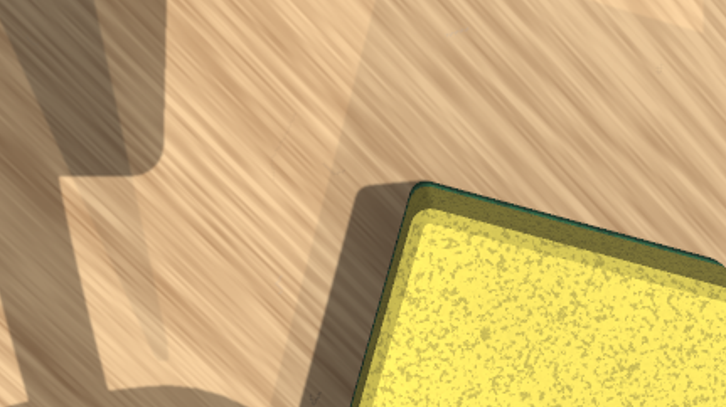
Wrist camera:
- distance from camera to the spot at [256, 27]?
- 16.6 centimetres
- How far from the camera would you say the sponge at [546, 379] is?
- 14.2 centimetres
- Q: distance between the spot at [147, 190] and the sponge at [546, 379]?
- 8.4 centimetres
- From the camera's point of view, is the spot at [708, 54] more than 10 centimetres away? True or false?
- true
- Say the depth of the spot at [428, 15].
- 16.4 centimetres
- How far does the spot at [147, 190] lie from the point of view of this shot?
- 17.3 centimetres
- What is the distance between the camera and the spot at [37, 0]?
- 16.7 centimetres
